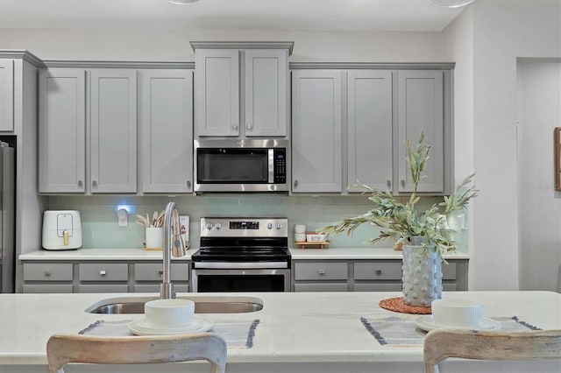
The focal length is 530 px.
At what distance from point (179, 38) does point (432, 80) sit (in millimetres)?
2038

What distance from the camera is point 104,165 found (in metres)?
3.95

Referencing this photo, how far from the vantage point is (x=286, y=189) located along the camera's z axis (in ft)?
12.9

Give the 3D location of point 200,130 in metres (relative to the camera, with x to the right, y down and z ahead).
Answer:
(-0.59, -0.42, 3.90)

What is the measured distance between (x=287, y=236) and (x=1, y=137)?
2211 mm

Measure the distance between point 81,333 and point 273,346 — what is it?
0.58m

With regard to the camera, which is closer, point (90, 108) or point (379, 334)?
point (379, 334)

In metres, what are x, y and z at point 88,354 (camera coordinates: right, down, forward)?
(-0.41, 0.35, 1.12)

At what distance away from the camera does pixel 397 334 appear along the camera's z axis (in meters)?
1.54

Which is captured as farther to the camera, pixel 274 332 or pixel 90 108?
pixel 90 108

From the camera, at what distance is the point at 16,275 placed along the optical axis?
12.1 ft

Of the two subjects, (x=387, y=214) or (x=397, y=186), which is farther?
(x=397, y=186)

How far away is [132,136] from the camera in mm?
3963

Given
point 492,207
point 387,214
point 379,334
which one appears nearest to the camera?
point 379,334

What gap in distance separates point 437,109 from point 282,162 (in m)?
1.25

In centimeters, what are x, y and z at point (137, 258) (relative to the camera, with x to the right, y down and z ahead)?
(-99, 50, 366)

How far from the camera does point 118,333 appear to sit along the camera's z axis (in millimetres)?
1546

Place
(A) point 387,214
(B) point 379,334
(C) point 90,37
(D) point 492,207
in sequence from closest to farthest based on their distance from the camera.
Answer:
(B) point 379,334 → (A) point 387,214 → (D) point 492,207 → (C) point 90,37

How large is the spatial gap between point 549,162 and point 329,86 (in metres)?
1.68

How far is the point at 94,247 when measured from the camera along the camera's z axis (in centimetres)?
425

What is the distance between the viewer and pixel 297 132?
4000mm

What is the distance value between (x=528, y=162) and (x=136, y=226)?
3013 millimetres

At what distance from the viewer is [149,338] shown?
1117 mm
